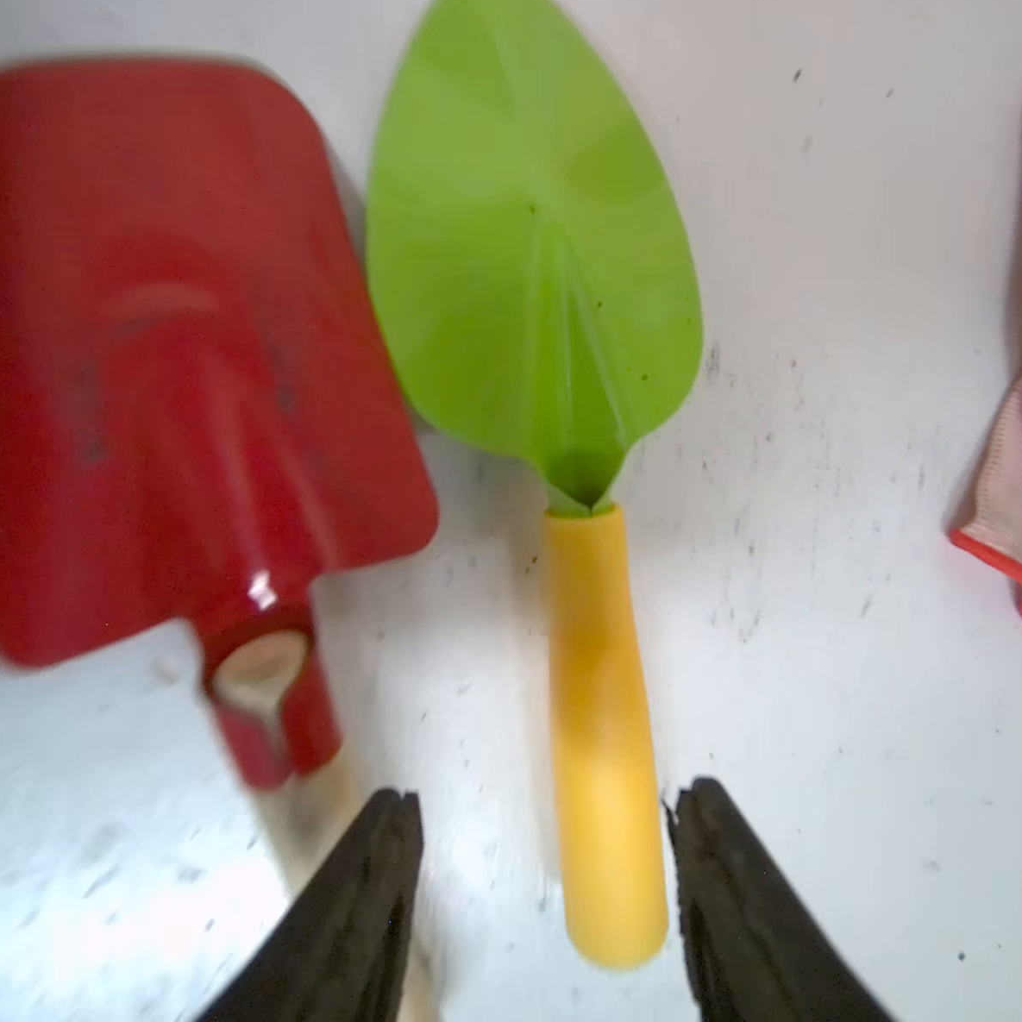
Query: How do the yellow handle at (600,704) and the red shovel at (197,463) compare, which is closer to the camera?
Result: red shovel
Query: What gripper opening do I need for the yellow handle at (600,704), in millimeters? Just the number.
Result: 22
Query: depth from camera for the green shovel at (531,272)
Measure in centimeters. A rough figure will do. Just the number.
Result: 12
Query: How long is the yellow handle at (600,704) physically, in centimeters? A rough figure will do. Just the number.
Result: 10
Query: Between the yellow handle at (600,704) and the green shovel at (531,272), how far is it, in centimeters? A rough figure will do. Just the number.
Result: 9
